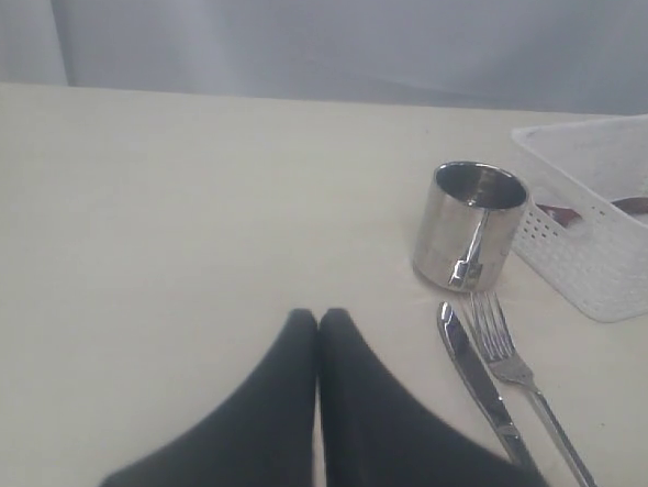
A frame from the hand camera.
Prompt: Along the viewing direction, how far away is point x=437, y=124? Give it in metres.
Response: 0.671

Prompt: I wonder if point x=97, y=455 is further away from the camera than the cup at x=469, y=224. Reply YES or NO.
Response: NO

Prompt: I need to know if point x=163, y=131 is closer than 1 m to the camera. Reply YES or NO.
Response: YES

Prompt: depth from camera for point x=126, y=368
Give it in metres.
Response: 0.332

